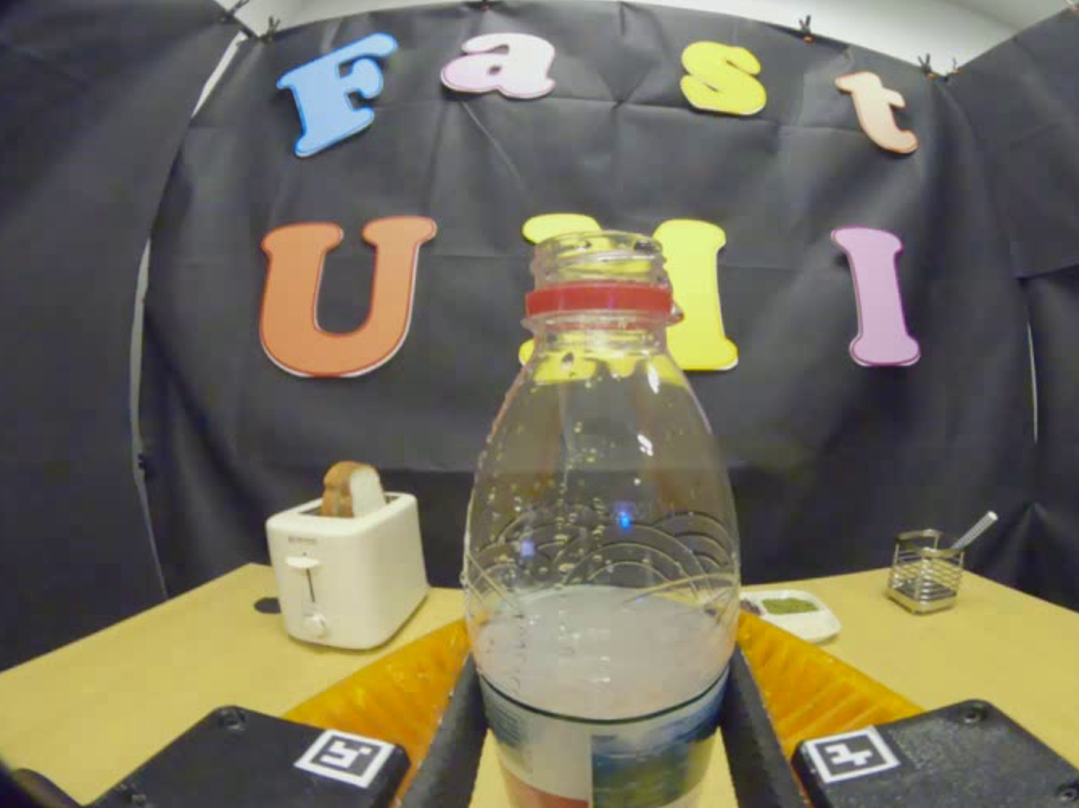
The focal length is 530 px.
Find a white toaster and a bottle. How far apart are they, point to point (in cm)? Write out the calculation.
White toaster: at (345, 559), depth ≈ 45.7 cm
Bottle: at (603, 551), depth ≈ 8.7 cm
Offset across the image ≈ 28.4 cm
Depth offset = 45.7 − 8.7 = 37.0 cm
Straight-line distance = √(offset across the image² + depth offset²) = √(28.4² + 37.0²) = 46.6 cm
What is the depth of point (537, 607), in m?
0.088
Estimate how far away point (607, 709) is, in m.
0.084
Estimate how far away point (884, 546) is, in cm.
82.3
